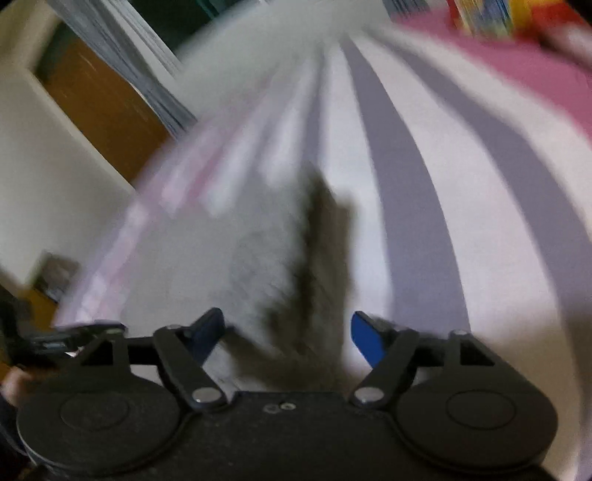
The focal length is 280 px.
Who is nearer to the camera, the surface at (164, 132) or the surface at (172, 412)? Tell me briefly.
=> Should be the surface at (172, 412).
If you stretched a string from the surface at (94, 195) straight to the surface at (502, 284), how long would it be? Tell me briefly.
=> Somewhere around 2916 mm.
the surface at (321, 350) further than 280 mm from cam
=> no
